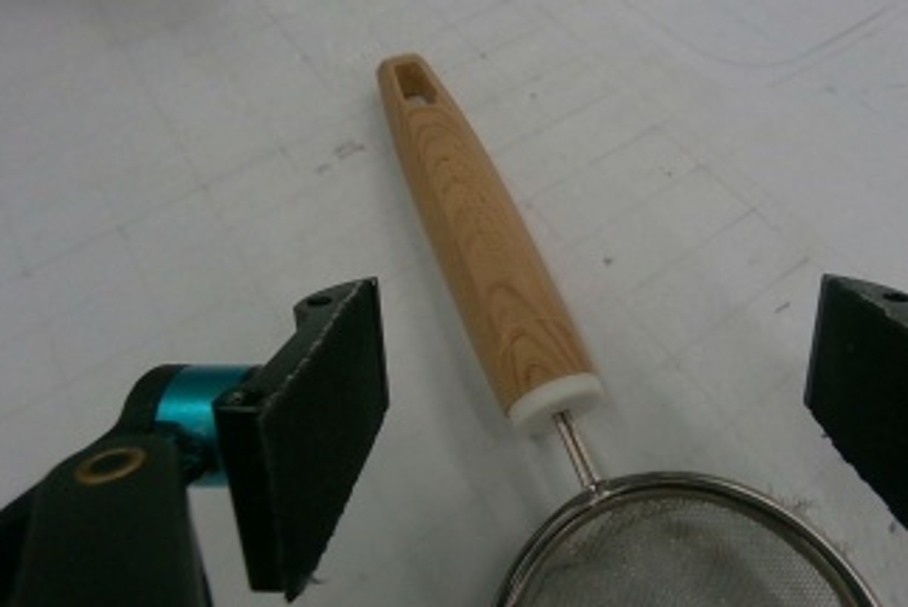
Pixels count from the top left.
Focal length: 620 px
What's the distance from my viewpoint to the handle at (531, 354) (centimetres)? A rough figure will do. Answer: 12
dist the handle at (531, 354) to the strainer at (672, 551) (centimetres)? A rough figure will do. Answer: 5
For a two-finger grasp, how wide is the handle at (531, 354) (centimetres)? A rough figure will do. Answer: 2
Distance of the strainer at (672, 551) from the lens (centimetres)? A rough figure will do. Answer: 11
